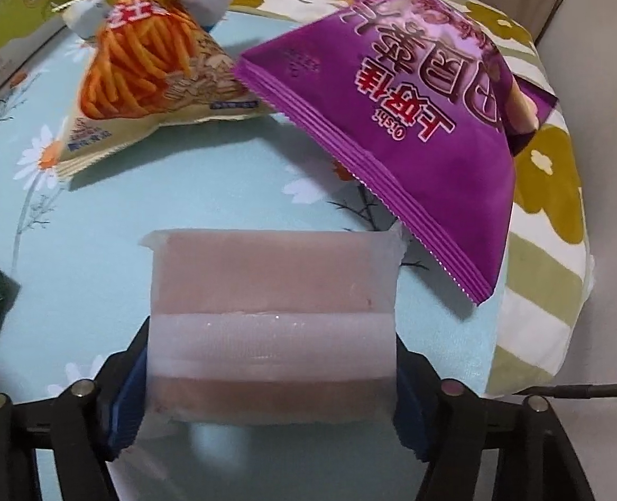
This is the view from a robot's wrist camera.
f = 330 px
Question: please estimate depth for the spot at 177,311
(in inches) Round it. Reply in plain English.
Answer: That's 4 inches.

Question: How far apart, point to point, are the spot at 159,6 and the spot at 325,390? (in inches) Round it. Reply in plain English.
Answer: approx 6 inches

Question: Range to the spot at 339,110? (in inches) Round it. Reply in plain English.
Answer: The depth is 4 inches.

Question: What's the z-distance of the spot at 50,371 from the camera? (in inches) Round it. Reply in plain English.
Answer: 4 inches, roughly.

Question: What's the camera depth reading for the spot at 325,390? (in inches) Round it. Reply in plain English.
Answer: It's roughly 3 inches from the lens.

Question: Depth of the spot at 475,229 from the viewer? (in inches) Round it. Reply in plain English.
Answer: Somewhere near 4 inches.

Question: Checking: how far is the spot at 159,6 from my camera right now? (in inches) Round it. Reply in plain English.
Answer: It's roughly 4 inches from the lens.

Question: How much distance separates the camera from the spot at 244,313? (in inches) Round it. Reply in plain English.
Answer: About 4 inches.

